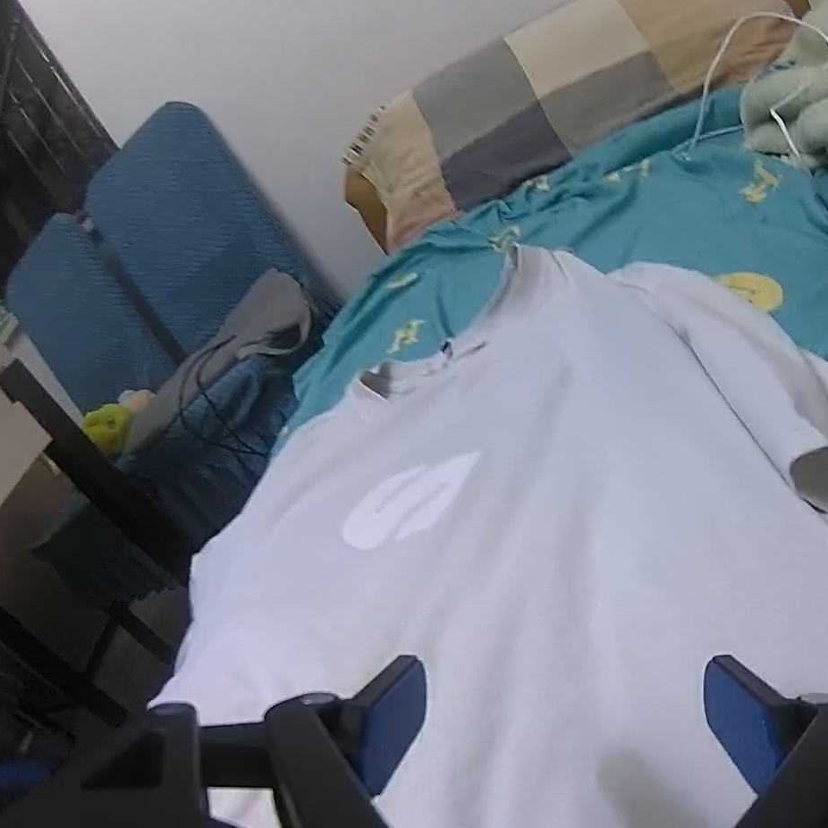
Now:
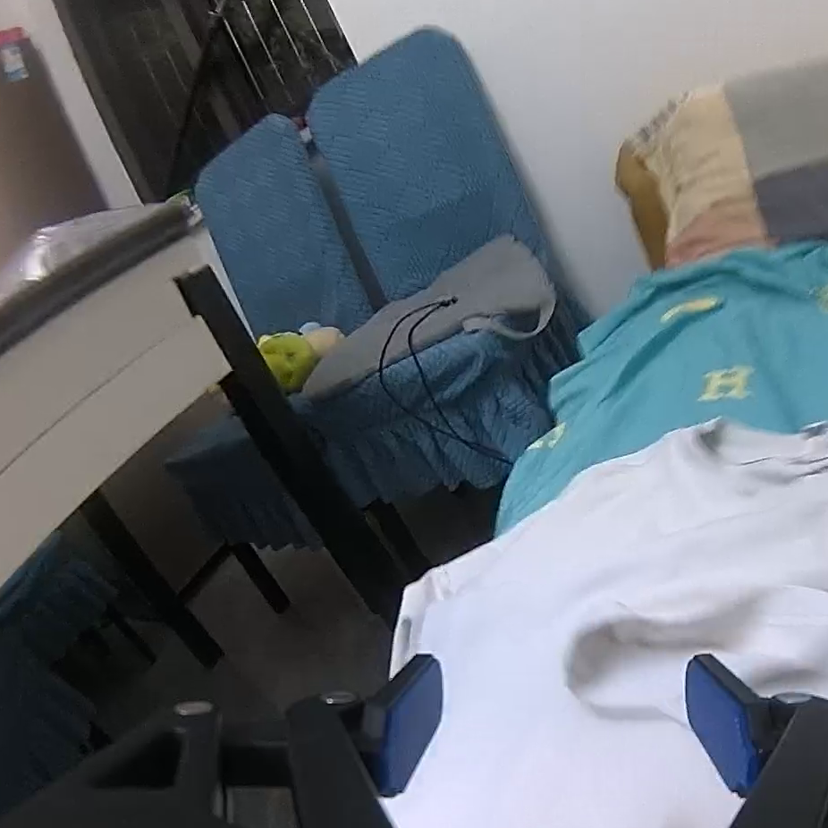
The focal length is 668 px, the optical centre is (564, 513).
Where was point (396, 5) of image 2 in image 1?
[143, 88]
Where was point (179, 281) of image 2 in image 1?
out of view
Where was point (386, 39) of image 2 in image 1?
[139, 122]
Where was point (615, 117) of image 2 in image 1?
[340, 139]
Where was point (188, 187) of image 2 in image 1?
[0, 296]
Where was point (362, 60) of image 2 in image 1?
[122, 145]
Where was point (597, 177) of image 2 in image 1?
[334, 199]
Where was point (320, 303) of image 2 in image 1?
[133, 371]
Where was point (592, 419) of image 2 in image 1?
[312, 395]
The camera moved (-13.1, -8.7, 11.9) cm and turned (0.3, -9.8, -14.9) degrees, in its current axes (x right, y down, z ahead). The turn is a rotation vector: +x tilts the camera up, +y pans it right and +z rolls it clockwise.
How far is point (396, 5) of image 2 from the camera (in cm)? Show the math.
Same point in image 1: (143, 88)
Lens distortion: too large to triangulate
Estimated depth ~ 96.4 cm
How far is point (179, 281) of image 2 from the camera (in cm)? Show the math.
Same point in image 1: out of view, so can't triangulate
Estimated depth ~ 60.0 cm
